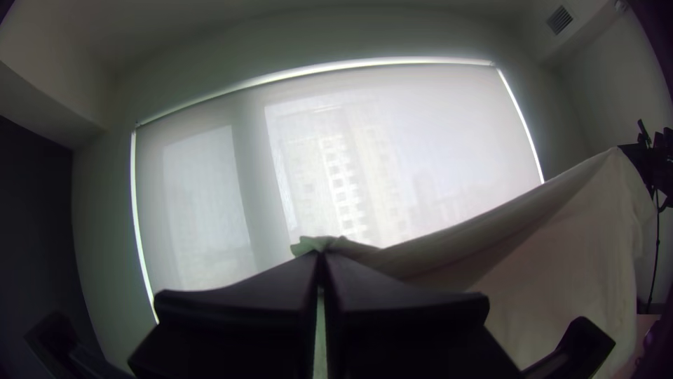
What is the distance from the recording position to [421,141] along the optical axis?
866 millimetres

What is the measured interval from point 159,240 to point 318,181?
2.259ft

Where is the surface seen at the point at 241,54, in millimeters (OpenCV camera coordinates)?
(-346, -620, 904)

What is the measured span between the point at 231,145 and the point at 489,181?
42.00 inches

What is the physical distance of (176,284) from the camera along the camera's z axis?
0.789 meters

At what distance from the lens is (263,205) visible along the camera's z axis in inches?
33.07

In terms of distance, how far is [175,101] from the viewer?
884 millimetres

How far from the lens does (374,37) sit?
903 mm

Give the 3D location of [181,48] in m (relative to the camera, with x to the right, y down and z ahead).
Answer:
(-0.706, -0.750, 0.924)

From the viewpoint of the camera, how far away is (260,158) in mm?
861

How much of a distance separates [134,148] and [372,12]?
131.3cm

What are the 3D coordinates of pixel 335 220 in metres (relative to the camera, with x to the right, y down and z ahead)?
(0.055, 0.091, 0.835)

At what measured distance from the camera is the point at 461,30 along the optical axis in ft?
3.015

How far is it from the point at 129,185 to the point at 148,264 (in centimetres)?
36.3

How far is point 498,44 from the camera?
916 mm

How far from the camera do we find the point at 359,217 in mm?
836

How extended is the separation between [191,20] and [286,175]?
928 millimetres

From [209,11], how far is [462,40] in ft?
4.181
